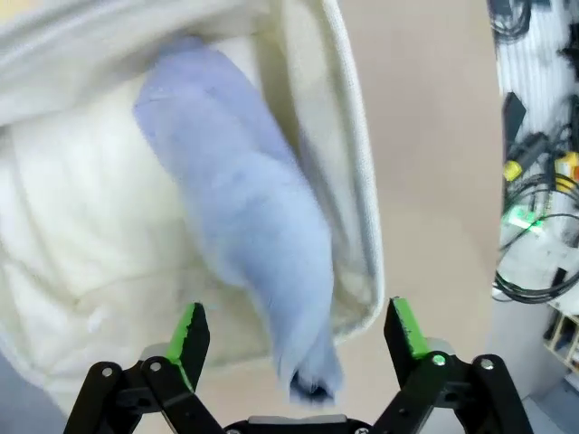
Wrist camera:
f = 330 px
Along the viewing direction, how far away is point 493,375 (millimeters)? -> 81 millimeters.
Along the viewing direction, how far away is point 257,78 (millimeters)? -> 255 millimeters.
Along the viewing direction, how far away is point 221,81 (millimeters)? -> 208 millimeters.
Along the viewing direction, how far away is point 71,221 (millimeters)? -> 254 millimeters.
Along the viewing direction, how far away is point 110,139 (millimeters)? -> 242 millimeters.
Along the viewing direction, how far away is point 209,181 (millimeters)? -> 179 millimeters.
